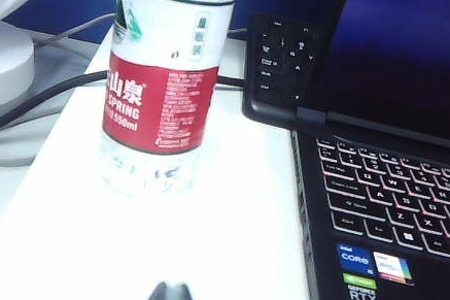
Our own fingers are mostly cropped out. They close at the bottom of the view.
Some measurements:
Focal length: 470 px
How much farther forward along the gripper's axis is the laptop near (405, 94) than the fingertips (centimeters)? 26.5 cm more.
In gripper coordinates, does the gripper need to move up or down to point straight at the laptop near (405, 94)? The gripper should go down.
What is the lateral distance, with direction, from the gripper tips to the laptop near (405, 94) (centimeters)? About 15.5 cm to the right, I think.
